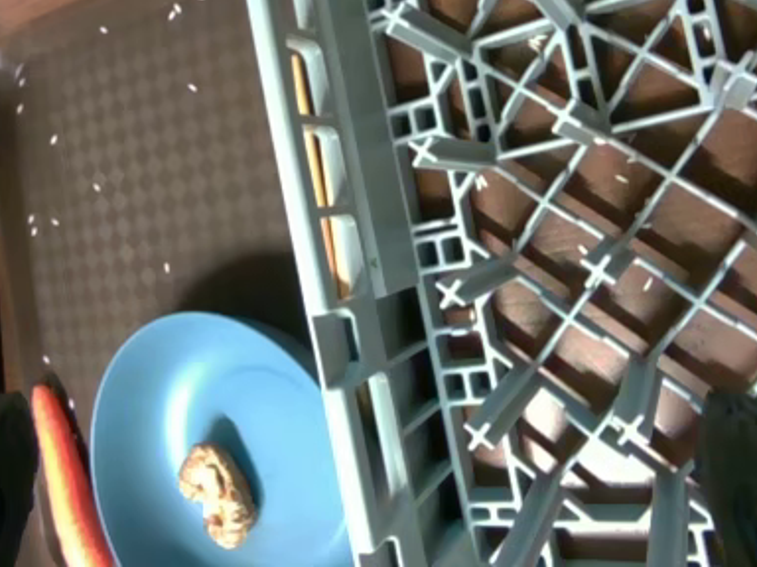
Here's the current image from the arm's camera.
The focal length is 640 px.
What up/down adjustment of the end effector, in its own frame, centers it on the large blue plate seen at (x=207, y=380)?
7 in down.
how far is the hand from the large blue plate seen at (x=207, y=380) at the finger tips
Roughly 13 in.
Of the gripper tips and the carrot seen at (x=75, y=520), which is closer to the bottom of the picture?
The carrot seen at (x=75, y=520).
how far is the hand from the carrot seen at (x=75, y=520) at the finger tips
Roughly 17 in.
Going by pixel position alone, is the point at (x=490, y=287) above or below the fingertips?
Above.
